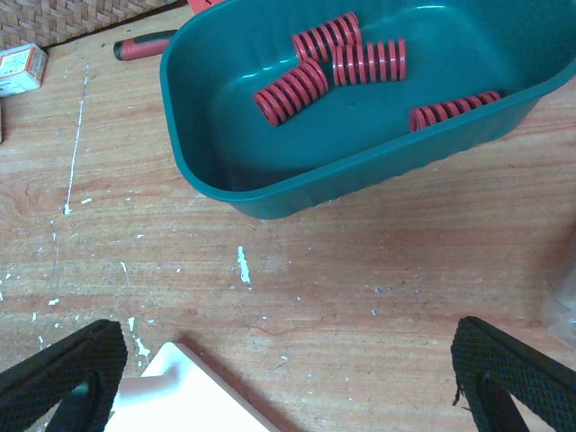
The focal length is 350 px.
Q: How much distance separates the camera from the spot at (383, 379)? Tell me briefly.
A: The camera is 201 millimeters from the spot at (383, 379).
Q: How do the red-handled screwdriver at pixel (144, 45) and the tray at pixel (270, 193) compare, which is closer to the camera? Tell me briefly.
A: The nearer one is the tray.
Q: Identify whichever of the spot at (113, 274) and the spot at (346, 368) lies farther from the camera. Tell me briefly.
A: The spot at (113, 274) sits farther back.
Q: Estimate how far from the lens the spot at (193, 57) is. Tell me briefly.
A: The camera is 262 millimeters from the spot at (193, 57).
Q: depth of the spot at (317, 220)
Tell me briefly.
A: Its depth is about 245 millimeters.
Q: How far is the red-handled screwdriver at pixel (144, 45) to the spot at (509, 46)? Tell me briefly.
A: About 310 millimeters apart.
